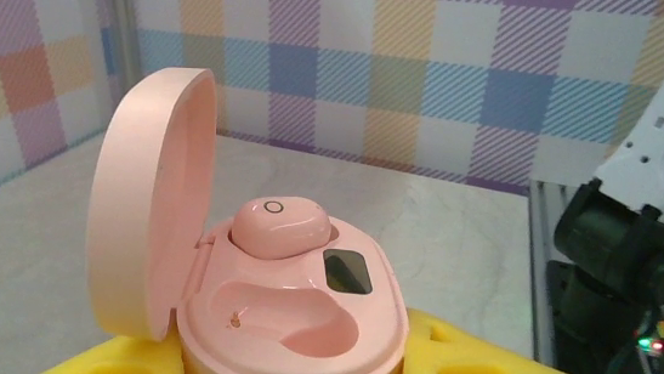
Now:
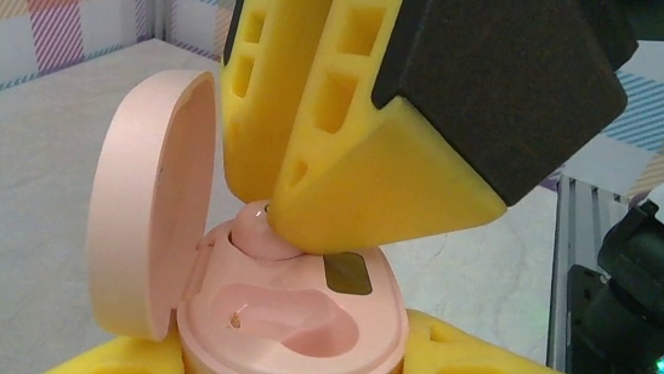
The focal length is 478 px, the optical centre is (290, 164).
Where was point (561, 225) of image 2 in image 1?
[534, 226]
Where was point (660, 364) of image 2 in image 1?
[643, 341]
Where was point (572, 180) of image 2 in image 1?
[540, 183]
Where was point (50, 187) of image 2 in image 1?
[45, 271]
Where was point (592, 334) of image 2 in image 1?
[571, 322]
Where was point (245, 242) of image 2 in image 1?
moved
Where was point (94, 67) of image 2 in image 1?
[77, 154]
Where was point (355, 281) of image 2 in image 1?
on the gripper
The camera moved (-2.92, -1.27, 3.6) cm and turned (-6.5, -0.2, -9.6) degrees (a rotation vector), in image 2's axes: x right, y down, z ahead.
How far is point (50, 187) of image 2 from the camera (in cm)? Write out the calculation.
In image 1: (45, 271)
Lens distortion: small
Corrected for the turn = (45, 271) rotated by (6.5, 0.2, 9.6) degrees = (41, 174)
Parallax in y = 174 − 187 = -13 px
Pixels from centre = 174 − 164 = 10 px
Depth = (focal length × move down − pixels from centre × move ahead) / parallax = (478 × (-1.27) − 10 × 3.6) / (-13) = (-607.06 − 36) / (-13) = -643.06 / (-13) = 49.5 cm
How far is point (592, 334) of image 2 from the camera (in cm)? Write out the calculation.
In image 1: (571, 322)
Lens distortion: small
Corrected for the turn = (571, 322) rotated by (6.5, 0.2, 9.6) degrees = (538, 307)
Parallax in x = 538 − 592 = -54 px
Pixels from centre = 538 − 290 = 248 px
Depth = (focal length × move right − pixels from centre × move ahead) / parallax = (478 × (-2.92) − 248 × 3.6) / (-54) = (-1395.76 − 892.8) / (-54) = -2288.56 / (-54) = 42.4 cm
